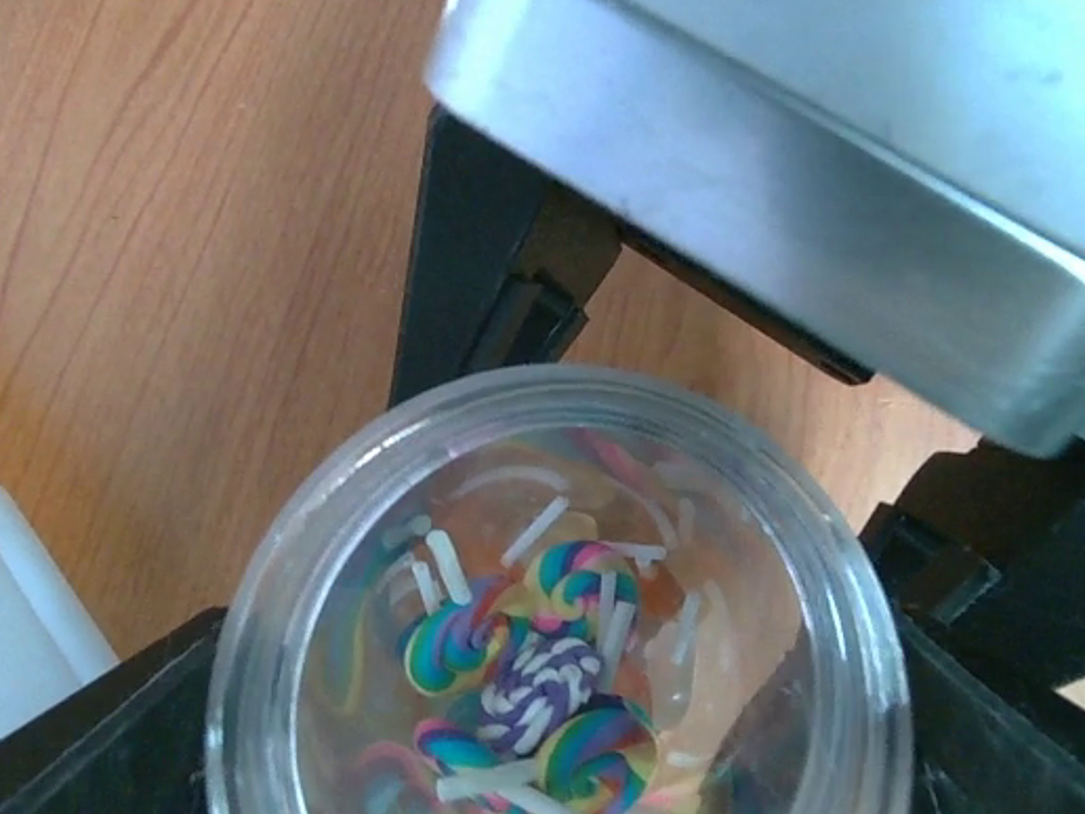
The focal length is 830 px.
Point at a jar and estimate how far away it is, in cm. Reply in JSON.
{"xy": [562, 394], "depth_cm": 9.2}
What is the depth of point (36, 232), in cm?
23.1
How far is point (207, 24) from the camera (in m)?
0.252
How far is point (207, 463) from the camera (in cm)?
20.9
